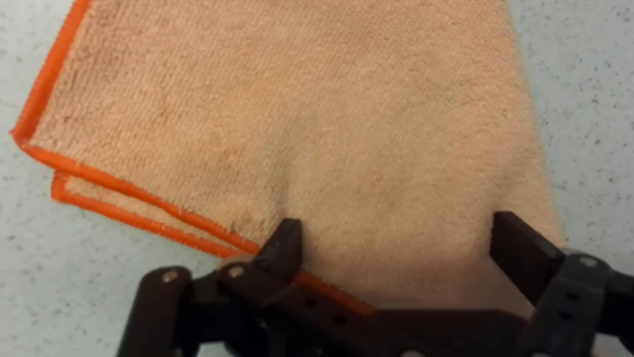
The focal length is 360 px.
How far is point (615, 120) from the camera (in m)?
0.156
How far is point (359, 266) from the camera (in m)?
0.154
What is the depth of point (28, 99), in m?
0.134
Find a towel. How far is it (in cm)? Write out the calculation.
Location: (225, 115)
Edges: (32, 157), (542, 157)
Apparent size = 542 - 32 = 510 px
Real size ≈ 20.3 cm
Distance from the camera = focal length · real size / apparent size = 360 · 20.3 / 510 = 14.3 cm
